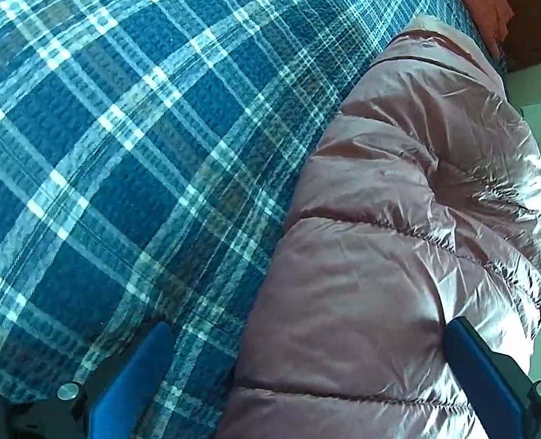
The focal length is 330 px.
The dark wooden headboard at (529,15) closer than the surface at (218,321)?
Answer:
No
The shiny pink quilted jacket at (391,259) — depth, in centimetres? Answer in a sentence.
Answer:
Measured from the camera, the shiny pink quilted jacket at (391,259) is 10.4 cm away.
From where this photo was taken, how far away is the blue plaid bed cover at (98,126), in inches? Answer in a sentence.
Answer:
Seen from the camera, the blue plaid bed cover at (98,126) lies at a depth of 3.8 in.
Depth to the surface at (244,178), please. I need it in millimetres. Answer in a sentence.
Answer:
Looking through the camera, the surface at (244,178) is about 138 mm away.
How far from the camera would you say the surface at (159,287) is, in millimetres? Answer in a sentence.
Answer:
The surface at (159,287) appears at a camera distance of 108 mm.
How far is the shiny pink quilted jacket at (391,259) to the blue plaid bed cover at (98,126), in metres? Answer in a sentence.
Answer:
distance from the shiny pink quilted jacket at (391,259) to the blue plaid bed cover at (98,126) is roughly 0.108 m
